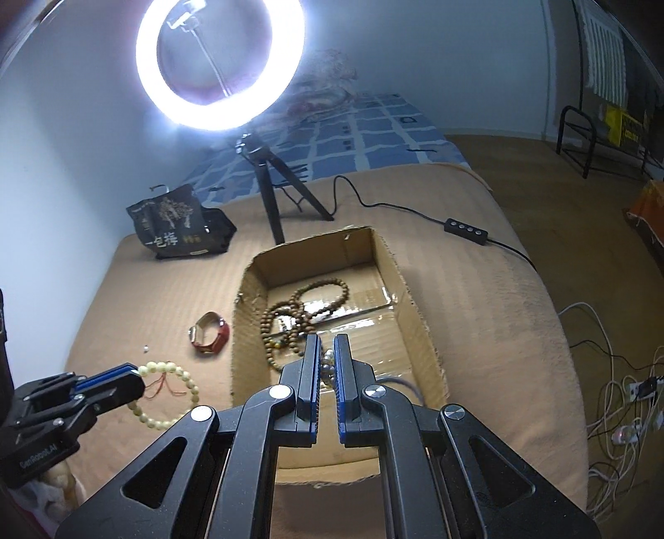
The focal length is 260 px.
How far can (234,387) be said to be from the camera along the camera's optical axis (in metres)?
0.208

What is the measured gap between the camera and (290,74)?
219 mm

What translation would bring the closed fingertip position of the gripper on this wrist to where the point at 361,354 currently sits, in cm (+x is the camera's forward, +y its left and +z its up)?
(13.5, -3.6, -4.8)

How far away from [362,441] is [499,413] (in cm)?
21.8

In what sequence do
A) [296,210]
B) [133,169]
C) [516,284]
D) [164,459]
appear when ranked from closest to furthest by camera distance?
[164,459]
[516,284]
[296,210]
[133,169]

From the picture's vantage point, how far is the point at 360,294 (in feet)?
1.026

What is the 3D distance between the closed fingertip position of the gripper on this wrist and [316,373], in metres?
0.040

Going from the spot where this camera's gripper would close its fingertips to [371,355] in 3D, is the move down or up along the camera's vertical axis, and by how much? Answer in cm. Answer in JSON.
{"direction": "down", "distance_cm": 4.9}

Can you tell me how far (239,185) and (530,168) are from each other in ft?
4.717

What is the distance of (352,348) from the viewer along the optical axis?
272 millimetres

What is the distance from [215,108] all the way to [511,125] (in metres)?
1.881

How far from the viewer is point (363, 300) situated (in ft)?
1.001

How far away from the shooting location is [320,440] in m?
0.209

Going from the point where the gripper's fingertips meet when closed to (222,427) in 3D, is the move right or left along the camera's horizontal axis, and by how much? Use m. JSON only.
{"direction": "left", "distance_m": 0.033}

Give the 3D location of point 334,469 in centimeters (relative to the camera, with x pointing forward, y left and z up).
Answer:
(18.2, -0.7, -17.5)

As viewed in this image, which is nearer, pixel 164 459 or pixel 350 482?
pixel 164 459

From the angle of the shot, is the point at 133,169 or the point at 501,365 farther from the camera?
the point at 133,169

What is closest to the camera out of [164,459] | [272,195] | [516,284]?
[164,459]

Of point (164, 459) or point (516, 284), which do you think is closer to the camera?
point (164, 459)

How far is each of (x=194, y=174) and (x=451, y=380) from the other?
111.6cm

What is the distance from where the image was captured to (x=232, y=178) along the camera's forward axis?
2.354 feet

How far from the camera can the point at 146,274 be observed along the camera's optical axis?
487 millimetres

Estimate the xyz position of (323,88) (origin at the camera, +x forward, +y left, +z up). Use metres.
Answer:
(0.834, 0.016, 0.758)

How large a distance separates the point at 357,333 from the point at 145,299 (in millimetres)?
434

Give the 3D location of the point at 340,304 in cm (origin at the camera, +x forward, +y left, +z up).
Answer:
(30.7, -1.6, -3.5)

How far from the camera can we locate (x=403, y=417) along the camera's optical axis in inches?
2.52

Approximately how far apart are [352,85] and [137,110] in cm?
87.2
